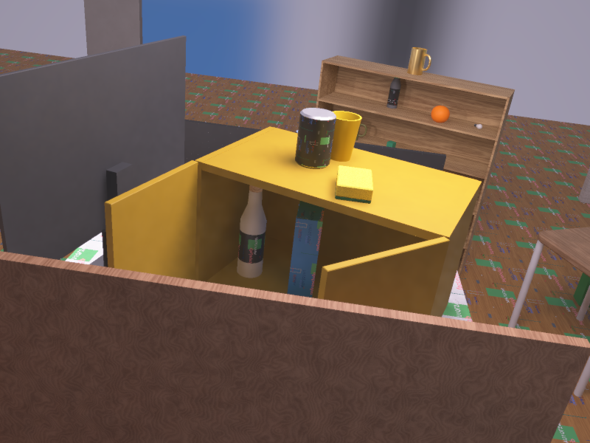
the can located at (315, 138) z-depth: 1107 mm
the monitor located at (85, 141) / the sponge located at (354, 184) distance: 510 mm
the sponge located at (354, 184) range from camera: 1010 mm
the cup located at (344, 135) or the spot at pixel (276, 393) in front: the spot at pixel (276, 393)
shallower of the monitor located at (85, 141) and the spot at pixel (196, 251): the monitor located at (85, 141)
the spot at pixel (226, 135) distance from viewpoint: 1921 mm
d(the cup located at (344, 135), the can located at (315, 138)): 86 mm
the spot at pixel (270, 245) camera depth: 1449 mm
